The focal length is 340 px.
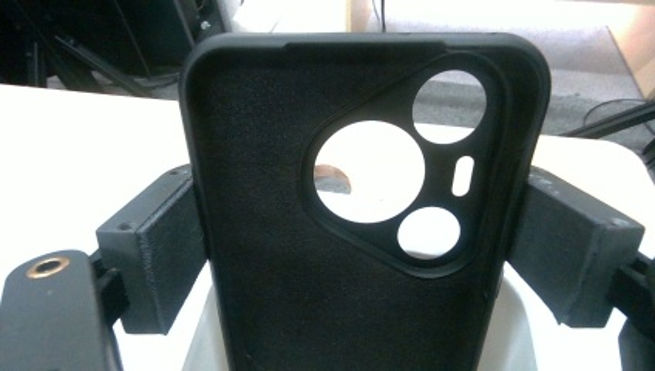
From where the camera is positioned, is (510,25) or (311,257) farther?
(510,25)

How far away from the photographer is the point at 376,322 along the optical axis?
0.10 meters

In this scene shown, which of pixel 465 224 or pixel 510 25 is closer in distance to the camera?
pixel 465 224

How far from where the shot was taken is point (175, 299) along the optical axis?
0.08 meters

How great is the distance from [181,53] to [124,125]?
1210 millimetres

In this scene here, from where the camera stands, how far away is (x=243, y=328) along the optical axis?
0.10 m

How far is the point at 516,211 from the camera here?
3.38 inches

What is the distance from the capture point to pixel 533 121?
0.253 feet

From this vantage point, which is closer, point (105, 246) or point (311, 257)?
point (105, 246)

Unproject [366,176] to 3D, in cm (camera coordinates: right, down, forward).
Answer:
(3.2, -0.7, 26.8)

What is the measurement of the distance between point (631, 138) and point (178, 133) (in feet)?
5.02

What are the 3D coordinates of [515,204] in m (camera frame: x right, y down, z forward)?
(0.048, 0.005, 0.085)

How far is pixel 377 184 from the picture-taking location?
0.26 metres

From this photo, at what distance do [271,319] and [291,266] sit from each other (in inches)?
0.75

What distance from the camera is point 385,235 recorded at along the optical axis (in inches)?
3.51

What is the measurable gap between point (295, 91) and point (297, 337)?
0.232ft

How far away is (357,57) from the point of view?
73mm
